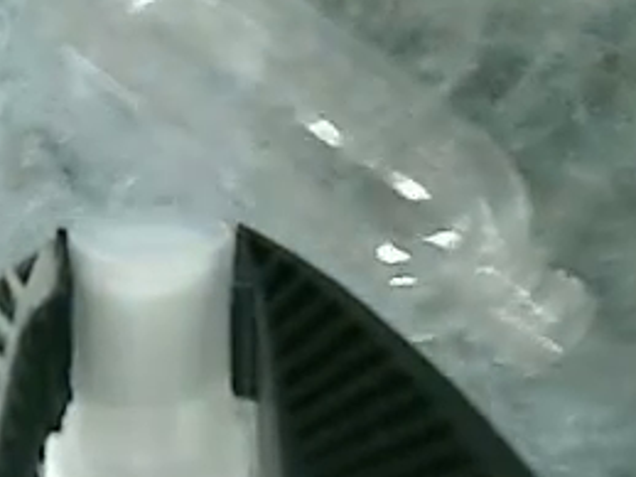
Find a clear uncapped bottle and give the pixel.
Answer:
(290,129)

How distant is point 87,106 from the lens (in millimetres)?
214

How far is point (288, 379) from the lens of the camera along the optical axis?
109 mm

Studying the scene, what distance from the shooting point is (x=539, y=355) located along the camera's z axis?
0.703ft

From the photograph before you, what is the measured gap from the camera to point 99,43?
21.3 cm

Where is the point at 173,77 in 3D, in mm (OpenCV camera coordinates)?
(-28, -31, 214)

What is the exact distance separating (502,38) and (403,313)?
55 mm

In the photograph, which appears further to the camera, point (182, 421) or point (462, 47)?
point (462, 47)

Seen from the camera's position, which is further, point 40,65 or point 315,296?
point 40,65

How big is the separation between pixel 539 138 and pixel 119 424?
11.1 centimetres

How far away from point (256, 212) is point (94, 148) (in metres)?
0.03

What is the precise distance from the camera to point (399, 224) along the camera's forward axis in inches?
8.43

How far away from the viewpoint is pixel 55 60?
214 mm

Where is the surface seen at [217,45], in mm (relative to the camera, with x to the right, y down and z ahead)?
(-20, -38, 213)

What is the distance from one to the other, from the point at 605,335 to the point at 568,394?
1.3 centimetres

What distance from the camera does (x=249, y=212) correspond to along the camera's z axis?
0.706 feet

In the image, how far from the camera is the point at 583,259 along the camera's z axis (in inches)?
8.39

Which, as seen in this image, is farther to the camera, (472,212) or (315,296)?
(472,212)
